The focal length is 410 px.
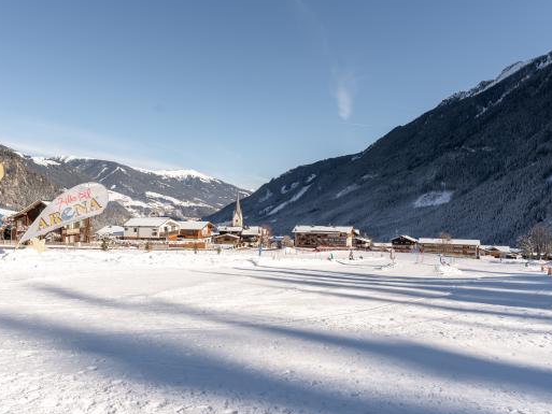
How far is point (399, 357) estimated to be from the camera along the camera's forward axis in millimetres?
6638

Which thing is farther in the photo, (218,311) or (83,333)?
(218,311)

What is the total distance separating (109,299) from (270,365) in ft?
24.0

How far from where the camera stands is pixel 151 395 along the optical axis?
4.66m

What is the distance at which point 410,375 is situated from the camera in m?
5.74

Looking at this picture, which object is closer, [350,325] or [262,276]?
[350,325]

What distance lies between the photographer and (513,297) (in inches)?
598

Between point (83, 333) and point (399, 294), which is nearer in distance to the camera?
point (83, 333)

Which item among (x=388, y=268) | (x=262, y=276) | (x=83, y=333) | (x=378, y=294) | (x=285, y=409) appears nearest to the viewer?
(x=285, y=409)

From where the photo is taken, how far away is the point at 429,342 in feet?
25.3

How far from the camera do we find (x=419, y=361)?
21.1 ft

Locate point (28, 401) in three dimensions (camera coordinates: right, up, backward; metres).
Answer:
(-2.63, -2.07, -4.35)

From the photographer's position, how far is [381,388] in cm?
516

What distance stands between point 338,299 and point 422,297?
3359 mm

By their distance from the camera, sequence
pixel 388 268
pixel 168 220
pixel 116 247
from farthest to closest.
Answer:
1. pixel 168 220
2. pixel 116 247
3. pixel 388 268

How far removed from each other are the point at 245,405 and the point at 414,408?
1839 mm

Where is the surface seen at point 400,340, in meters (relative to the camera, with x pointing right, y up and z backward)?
(2.32, -2.49, -7.82)

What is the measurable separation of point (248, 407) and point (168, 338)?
3.26 m

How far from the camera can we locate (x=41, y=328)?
7.75 m

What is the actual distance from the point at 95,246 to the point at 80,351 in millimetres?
35101

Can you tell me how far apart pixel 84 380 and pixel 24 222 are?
59.3m

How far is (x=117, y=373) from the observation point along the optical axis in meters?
5.36

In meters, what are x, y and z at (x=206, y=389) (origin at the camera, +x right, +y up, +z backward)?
(-0.83, -2.16, -4.89)
